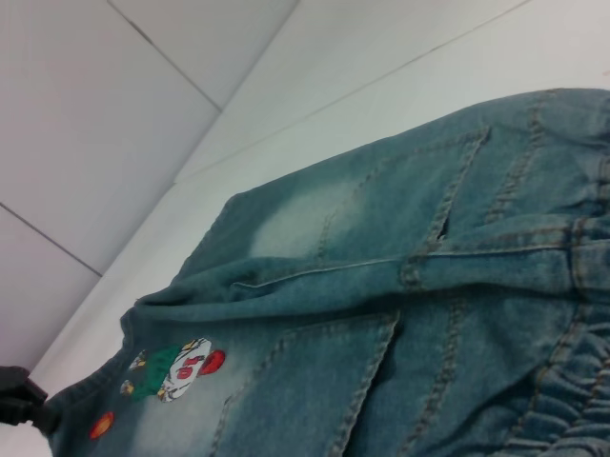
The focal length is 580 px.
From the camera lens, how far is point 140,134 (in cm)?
100.9

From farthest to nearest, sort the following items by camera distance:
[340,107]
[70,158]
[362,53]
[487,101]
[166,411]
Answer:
[70,158]
[362,53]
[340,107]
[166,411]
[487,101]

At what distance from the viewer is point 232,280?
0.461 metres

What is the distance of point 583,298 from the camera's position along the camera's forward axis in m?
0.247

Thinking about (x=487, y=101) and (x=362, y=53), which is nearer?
(x=487, y=101)

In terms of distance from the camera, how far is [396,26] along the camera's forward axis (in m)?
0.693

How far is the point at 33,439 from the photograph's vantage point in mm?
645

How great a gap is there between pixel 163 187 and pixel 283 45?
360 millimetres

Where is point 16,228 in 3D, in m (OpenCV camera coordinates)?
(-0.442, -0.002, 0.877)

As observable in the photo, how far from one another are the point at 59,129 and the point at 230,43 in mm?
386

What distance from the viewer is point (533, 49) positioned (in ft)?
1.401

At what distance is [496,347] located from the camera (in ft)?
0.867

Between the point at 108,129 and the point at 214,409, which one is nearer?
the point at 214,409

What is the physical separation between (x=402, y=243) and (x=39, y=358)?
2.309ft

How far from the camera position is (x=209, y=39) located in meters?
1.115

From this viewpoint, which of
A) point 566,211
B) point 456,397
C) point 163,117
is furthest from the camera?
point 163,117

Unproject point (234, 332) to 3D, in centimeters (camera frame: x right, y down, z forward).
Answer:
(-6.0, 8.1, 45.5)

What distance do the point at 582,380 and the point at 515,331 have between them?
0.041m

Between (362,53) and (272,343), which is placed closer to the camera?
(272,343)

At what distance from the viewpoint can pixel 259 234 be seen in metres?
0.569

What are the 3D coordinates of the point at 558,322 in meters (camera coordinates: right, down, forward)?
(0.106, 0.039, 0.249)

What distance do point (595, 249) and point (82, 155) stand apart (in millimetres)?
862
